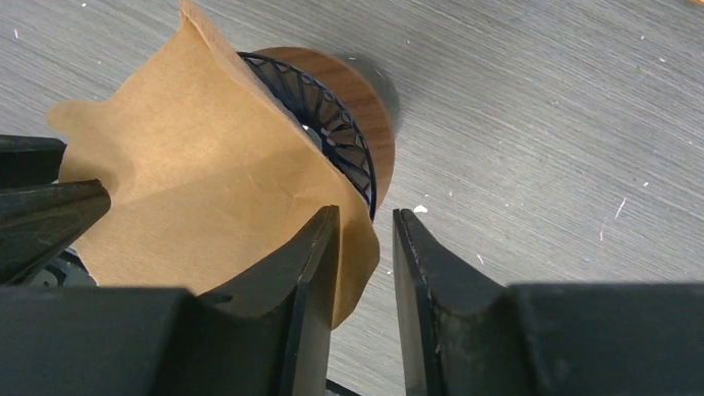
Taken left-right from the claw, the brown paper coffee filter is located 2.0 inches left.
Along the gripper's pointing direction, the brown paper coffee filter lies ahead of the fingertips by 0.5 inches.
